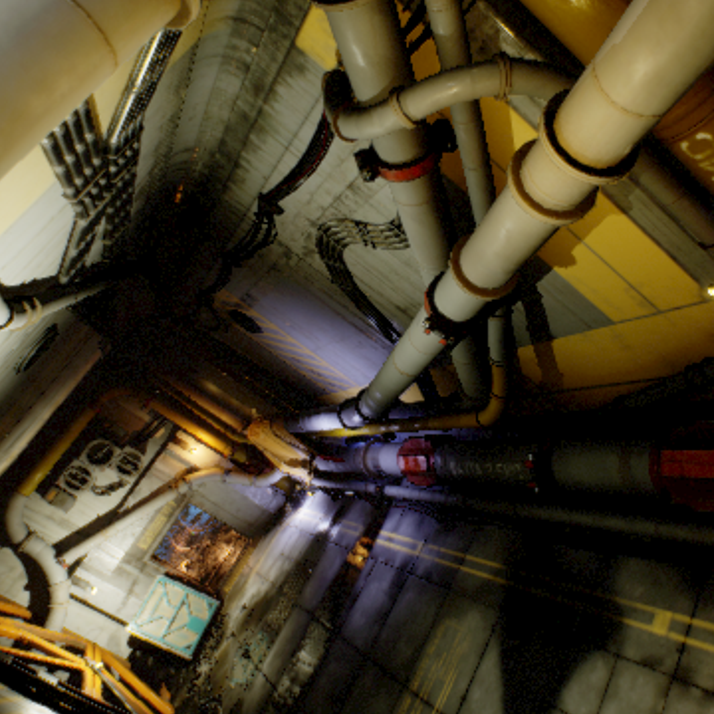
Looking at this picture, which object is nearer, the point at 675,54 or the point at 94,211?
the point at 675,54

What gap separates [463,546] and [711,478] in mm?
5250

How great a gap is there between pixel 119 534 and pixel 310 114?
16208 mm

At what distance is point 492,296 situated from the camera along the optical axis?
17.8 feet

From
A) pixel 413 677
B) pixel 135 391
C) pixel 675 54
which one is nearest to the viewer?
pixel 675 54

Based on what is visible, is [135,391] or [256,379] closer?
[256,379]

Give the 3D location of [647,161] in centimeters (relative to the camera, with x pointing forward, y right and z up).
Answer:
(453, 221, 149)

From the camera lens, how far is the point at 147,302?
18.1 meters

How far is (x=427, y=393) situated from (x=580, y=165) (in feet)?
28.7

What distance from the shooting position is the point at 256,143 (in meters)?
7.87

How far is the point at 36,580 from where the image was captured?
19003 mm

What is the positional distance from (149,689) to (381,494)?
8.95 m

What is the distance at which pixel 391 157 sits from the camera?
211 inches

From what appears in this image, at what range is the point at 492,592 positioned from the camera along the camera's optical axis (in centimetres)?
929

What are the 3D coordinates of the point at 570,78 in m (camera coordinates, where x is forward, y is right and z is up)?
(4.34, 1.55, 2.02)

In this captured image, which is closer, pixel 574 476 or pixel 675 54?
pixel 675 54

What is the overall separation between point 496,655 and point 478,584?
1.33 m

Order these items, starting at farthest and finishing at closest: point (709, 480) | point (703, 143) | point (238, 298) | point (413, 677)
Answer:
point (238, 298) → point (413, 677) → point (709, 480) → point (703, 143)

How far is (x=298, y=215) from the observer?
8896 mm

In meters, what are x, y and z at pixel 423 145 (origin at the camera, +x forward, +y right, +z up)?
(5.32, 0.59, 1.83)

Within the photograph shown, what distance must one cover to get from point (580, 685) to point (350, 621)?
619cm

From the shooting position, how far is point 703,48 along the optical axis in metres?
2.63

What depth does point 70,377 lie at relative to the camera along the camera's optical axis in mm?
16650
